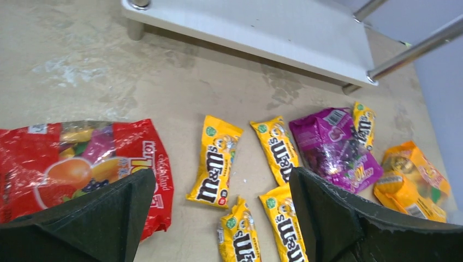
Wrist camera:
Q1. After a horizontal mirror of the image, is the packet at column 220, row 135 found to the right or left of the purple pouch at column 334, row 155?
A1. Right.

Q2. A robot computes the horizontal offset from the packet at column 220, row 135 to the red pouch at column 63, row 158 in image pixels, with x increasing rightward. Is that offset negative or positive?
A2. Negative.

Q3. Considering only the red pouch at column 63, row 158 and the purple pouch at column 334, row 155, is the purple pouch at column 334, row 155 in the foreground or the background?
A3. The background.

Q4. In an image editor, if I drag the purple pouch at column 334, row 155 horizontally until it overlaps the gripper, which direction, right or left, do I drag?
A4. Left.

Q5. Would moving the gripper left in the camera's view bring it closer to the red pouch at column 63, row 158?
A5. Yes.

